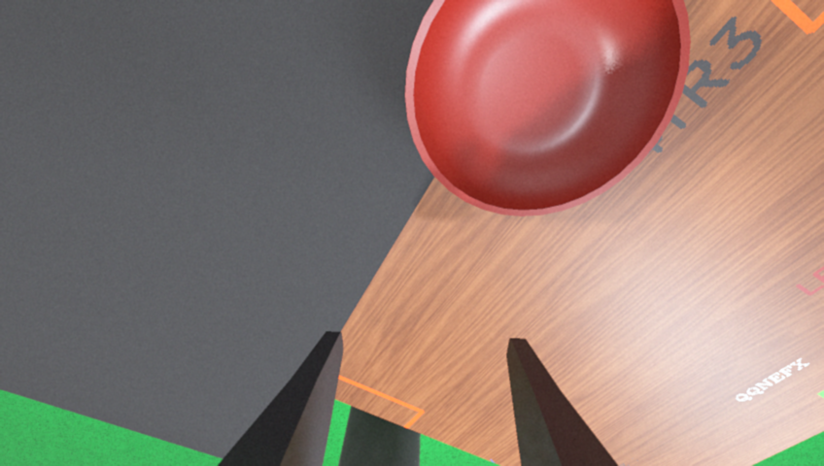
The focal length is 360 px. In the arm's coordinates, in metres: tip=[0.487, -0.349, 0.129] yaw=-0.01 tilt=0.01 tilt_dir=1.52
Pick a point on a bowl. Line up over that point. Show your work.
Bowl: pixel (543, 96)
Spot straight below the gripper: (426, 243)
Offset right in the picture ≈ 0.048 m
Offset up in the picture ≈ 0.077 m
Picture right, in the arm's axes = (cos(yaw), sin(yaw)) = (cos(-0.01), sin(-0.01)) = (1.000, -0.010)
Picture up, in the arm's axes = (-sin(yaw), cos(yaw)) = (0.010, 1.000)
Move = offset right · picture right + offset up · picture up = 0.048 · (1.000, -0.010) + 0.077 · (0.010, 1.000) = (0.049, 0.077) m
New position = tip + move = (0.487, -0.349) + (0.049, 0.077) = (0.536, -0.272) m
Length of the move = √(0.049² + 0.077²) = 0.091 m
Lined up before moving (within 0.02 m)? 0.091 ≥ 0.02, so no
